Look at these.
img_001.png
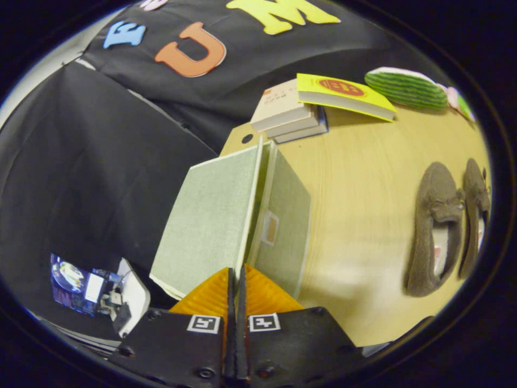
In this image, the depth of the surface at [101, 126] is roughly 22 in.
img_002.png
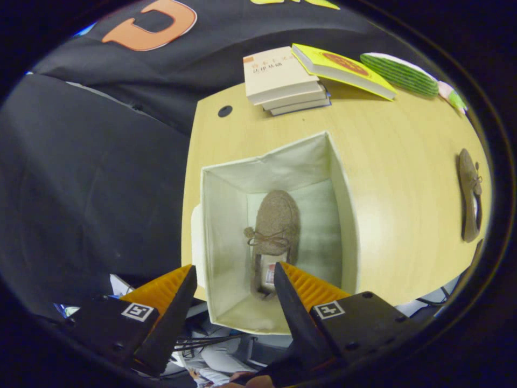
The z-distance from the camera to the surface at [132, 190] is 26 in.
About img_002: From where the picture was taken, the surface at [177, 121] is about 30 in away.
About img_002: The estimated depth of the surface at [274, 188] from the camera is 14 in.
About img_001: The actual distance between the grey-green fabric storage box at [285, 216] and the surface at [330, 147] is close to 12 in.
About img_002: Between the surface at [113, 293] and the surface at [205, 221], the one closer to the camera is the surface at [205, 221].
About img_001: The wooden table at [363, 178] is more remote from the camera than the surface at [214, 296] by 9 in.
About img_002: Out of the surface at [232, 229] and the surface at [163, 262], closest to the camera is the surface at [232, 229].
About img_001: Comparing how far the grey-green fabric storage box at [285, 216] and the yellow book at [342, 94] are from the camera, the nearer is the grey-green fabric storage box.
